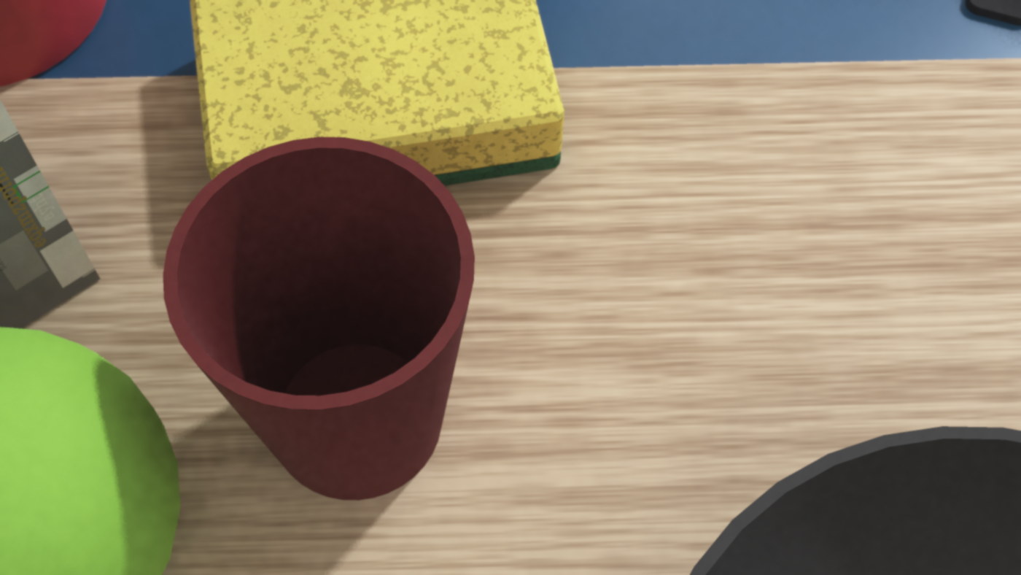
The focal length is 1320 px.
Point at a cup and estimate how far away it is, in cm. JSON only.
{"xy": [327, 306], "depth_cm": 34.6}
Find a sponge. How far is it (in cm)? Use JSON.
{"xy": [381, 81], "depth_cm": 37.7}
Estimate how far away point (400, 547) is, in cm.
34.1
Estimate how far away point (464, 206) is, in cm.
39.0
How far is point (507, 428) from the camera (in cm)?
35.7
